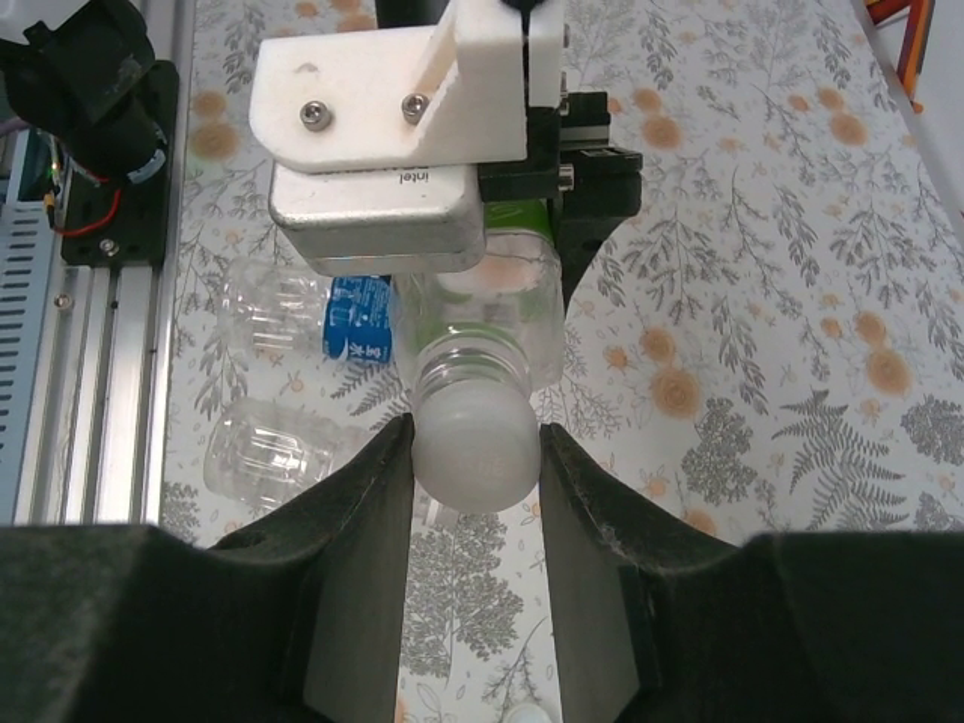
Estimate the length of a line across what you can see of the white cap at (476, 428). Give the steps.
Physical span ≈ 3.2 cm
Opposite edges: (476, 380), (476, 512)
Apparent span = 512 − 380 = 132 px
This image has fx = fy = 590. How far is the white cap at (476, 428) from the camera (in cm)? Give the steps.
Distance = focal length × physical span ÷ apparent span = 590 × 3.2 ÷ 132 = 14.3 cm
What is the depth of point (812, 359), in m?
0.496
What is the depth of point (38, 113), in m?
0.373
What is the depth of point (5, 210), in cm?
45.5
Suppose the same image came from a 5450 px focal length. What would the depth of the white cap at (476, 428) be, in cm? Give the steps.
Distance = focal length × physical span ÷ apparent span = 5450 × 3.2 ÷ 132 = 132.1 cm
